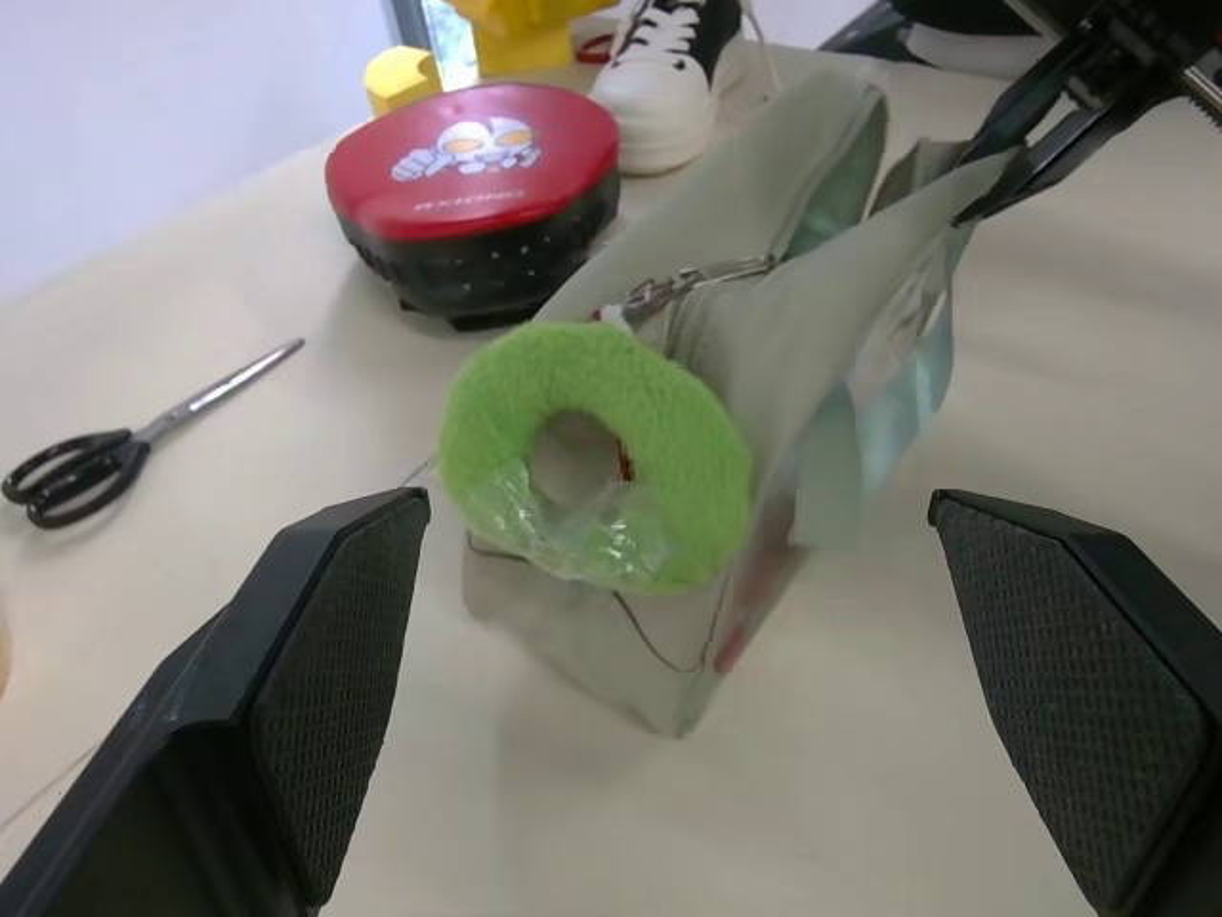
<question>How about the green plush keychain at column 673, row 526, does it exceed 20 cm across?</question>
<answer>no</answer>
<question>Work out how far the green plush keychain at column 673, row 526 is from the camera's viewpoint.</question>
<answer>170 mm or so.</answer>
